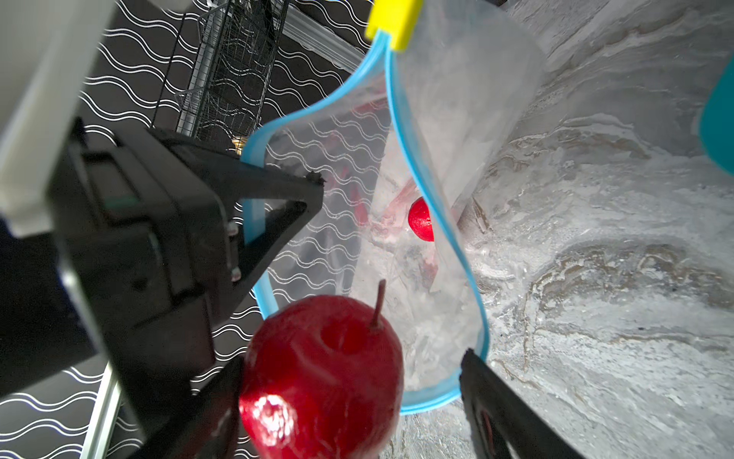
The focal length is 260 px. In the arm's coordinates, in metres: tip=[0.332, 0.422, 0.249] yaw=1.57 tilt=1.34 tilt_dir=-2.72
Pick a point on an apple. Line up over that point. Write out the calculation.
Apple: at (321, 369)
Where the gripper would land: (351, 369)
Error right in the image ≈ 0.013 m (measured parallel to the ground, though from here the point appears left of the landing spot)
Error up in the image ≈ -0.002 m
Image right, in the arm's axes = (cos(yaw), sin(yaw)) = (cos(1.57), sin(1.57)) = (0.001, 1.000)
Image up, in the arm's axes = (-sin(yaw), cos(yaw)) = (-1.000, 0.001)
Move = error right × image right + error up × image up = 0.013 × (0.001, 1.000) + (-0.002) × (-1.000, 0.001) = (0.002, 0.013) m
Target = tip + move = (0.332, 0.422) + (0.002, 0.013) = (0.334, 0.435) m
Length of the move = √(0.002² + 0.013²) = 0.013 m
Lined up already (within 0.02 m)? 0.013 < 0.02, so yes
